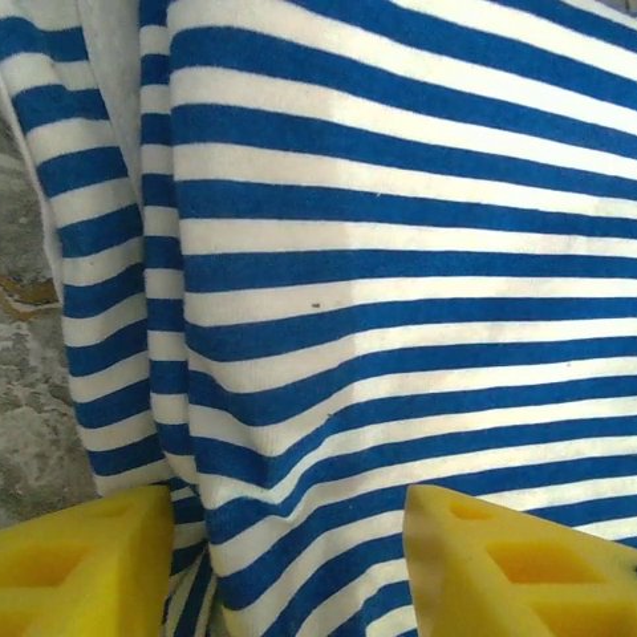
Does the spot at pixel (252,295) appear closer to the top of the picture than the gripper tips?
yes

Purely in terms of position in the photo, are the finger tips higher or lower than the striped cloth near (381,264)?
lower

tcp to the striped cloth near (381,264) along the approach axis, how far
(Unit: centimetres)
1.2 centimetres

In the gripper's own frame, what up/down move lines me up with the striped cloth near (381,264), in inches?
up by 1.7 inches

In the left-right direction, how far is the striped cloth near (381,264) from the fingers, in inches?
right by 0.6 inches

